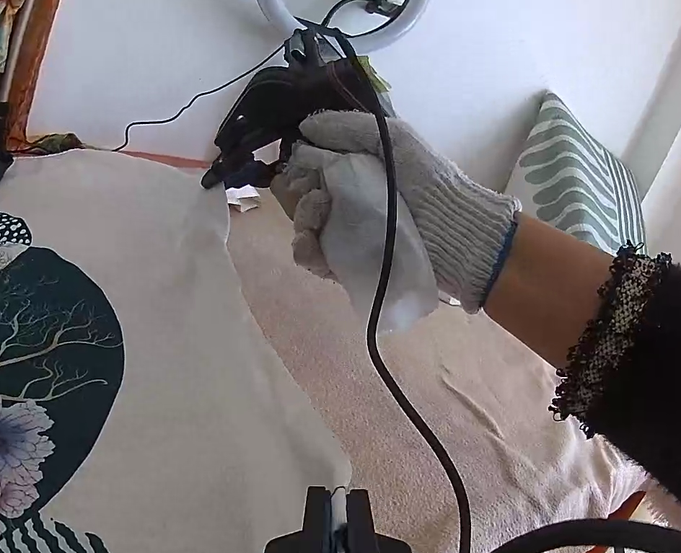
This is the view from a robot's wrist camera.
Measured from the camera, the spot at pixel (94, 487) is 13.9 cm away.
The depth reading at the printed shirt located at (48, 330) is 20.7 cm.
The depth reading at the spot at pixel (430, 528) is 18.7 cm.
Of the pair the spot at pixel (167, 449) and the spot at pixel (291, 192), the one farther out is the spot at pixel (291, 192).
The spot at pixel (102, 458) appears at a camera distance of 15.2 cm.
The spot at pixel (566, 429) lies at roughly 33.0 cm from the camera.
